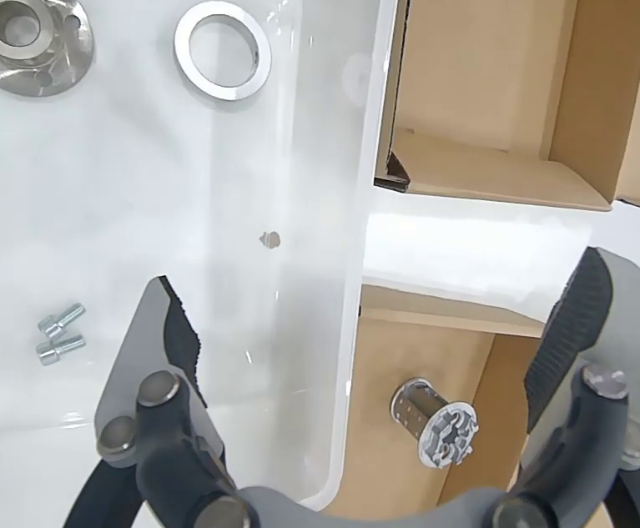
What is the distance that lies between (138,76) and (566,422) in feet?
0.82

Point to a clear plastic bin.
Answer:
[368,45]

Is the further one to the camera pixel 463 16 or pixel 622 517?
pixel 463 16

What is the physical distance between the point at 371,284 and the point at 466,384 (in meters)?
0.15

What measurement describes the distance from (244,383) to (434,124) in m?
0.23

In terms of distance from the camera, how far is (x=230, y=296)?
10.97 inches

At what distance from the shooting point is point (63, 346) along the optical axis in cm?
25.3

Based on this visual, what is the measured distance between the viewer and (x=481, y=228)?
33.9 centimetres

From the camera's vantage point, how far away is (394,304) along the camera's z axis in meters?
0.27

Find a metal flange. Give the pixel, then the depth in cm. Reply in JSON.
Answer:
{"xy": [23, 32], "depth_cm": 19.9}

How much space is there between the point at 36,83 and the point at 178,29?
7.4 centimetres

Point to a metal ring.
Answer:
(222,49)

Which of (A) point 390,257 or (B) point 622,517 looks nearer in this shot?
(B) point 622,517

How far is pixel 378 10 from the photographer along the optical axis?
0.16 m

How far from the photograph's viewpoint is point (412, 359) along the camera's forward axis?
343 mm

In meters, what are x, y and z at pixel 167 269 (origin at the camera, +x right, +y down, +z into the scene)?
(-0.093, 0.005, 0.261)

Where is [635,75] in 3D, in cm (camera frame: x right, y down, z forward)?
(24.1, -14.4, 25.9)

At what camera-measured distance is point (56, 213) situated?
0.765ft

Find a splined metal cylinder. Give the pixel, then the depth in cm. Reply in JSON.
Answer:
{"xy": [438, 432], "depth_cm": 29.5}

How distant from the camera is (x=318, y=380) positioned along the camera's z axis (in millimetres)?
225
